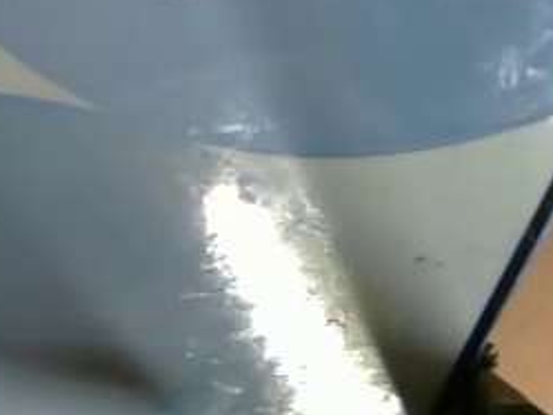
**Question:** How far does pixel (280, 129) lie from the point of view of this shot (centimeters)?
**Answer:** About 6.8 cm.

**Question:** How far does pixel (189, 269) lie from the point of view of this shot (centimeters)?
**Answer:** About 7.8 cm.

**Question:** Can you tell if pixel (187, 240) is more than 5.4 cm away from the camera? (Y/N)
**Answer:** Y.

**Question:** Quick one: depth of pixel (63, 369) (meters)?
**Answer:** About 0.086 m.

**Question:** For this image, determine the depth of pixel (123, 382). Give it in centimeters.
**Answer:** About 8.9 cm.

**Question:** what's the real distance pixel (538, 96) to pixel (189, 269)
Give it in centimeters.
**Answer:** About 3.7 cm.

